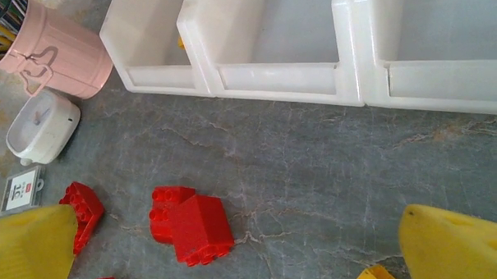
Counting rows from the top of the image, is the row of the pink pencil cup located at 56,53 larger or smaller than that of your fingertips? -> The row number is smaller for the pink pencil cup located at 56,53.
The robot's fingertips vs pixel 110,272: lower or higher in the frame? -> In the frame, the robot's fingertips appear higher than pixel 110,272.
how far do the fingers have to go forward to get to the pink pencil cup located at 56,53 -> The pink pencil cup located at 56,53 lies ahead of the gripper tips, along the gripper axis, by 28.9 cm.
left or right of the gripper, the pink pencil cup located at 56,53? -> Compared with the jaws, the pink pencil cup located at 56,53 is off to the left.
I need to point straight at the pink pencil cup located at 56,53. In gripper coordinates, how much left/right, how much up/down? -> The alignment correction needed for the pink pencil cup located at 56,53 in the tool frame is 21.2 cm left and 4.2 cm down.
